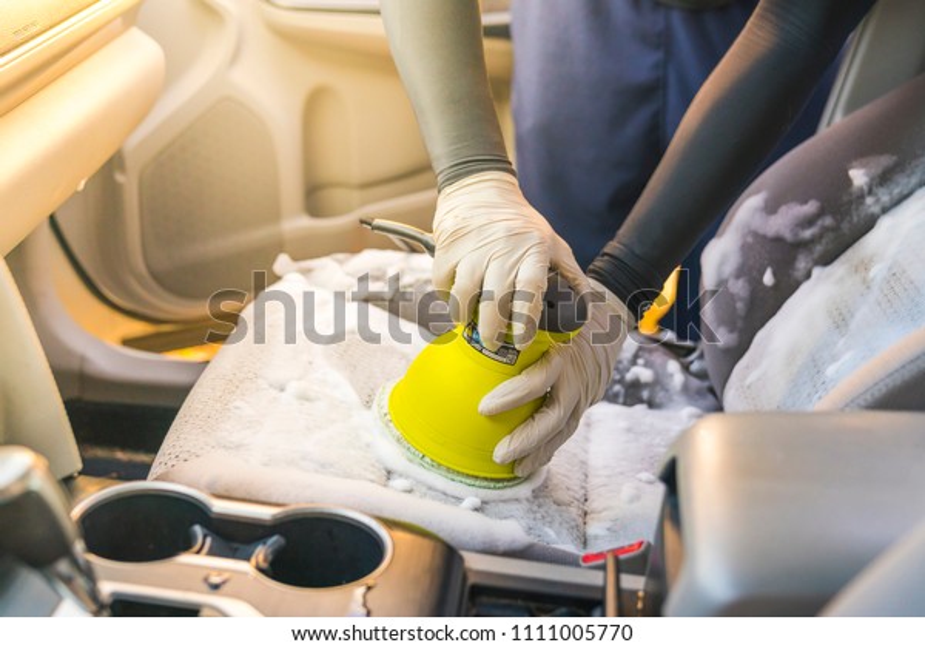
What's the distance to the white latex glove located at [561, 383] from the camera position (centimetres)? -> 112.7
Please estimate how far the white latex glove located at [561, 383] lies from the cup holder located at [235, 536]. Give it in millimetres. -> 322
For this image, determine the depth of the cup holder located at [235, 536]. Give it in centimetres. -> 91.2
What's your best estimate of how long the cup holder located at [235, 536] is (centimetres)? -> 20.4
